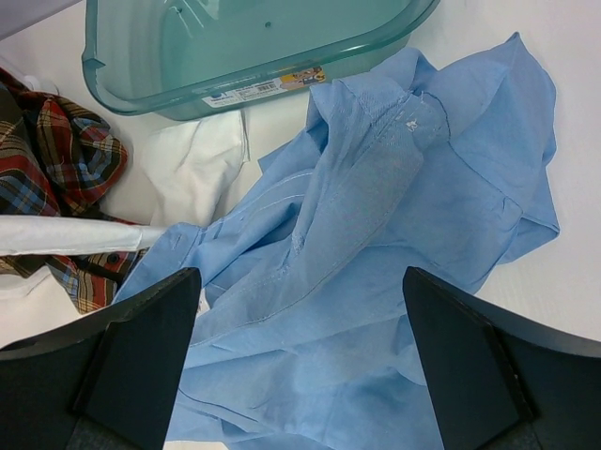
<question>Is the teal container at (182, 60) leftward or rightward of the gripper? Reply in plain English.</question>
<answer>The lateral correction needed for the teal container is to the left.</answer>
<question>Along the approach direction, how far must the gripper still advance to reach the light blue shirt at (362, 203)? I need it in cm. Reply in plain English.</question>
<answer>Along the tool axis, the light blue shirt at (362, 203) sits beyond the tool tip by 5.1 cm.</answer>
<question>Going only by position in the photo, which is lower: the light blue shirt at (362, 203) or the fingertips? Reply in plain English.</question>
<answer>In the photo, the fingertips appear lower than the light blue shirt at (362, 203).</answer>
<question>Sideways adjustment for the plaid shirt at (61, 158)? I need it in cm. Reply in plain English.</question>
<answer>In the left-right direction, the plaid shirt at (61, 158) is displaced from the claw by 26.2 cm left.</answer>
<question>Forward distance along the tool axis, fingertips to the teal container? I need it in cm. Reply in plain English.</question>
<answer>The axial distance from the jaws to the teal container is 37.6 cm.</answer>
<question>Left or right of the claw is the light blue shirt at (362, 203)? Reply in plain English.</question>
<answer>Measured against the claw, the light blue shirt at (362, 203) lies right.</answer>
